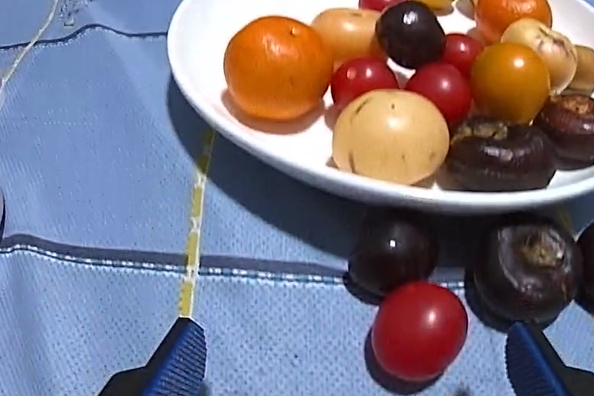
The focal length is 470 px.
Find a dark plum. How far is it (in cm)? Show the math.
Location: (393, 253)
Endpoints: (372, 298), (412, 220)
Size in the image = sqrt((412 - 372)**2 + (298 - 220)**2) = 88 px
Actual size ~ 3.0 cm
Depth = focal length * actual size / size in the image = 470 * 3.0 / 88 = 16.0 cm
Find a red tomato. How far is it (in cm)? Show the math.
Location: (419, 330)
Endpoints: (399, 380), (438, 285)
Size in the image = sqrt((438 - 399)**2 + (380 - 285)**2) = 103 px
Actual size ~ 3.1 cm
Depth = focal length * actual size / size in the image = 470 * 3.1 / 103 = 14.1 cm
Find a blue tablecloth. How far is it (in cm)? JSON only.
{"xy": [56, 312], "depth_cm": 15.0}
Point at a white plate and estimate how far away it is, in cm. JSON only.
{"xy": [239, 6], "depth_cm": 25.4}
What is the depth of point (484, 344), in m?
0.157
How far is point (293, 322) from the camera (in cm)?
15.7
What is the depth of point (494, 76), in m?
0.188
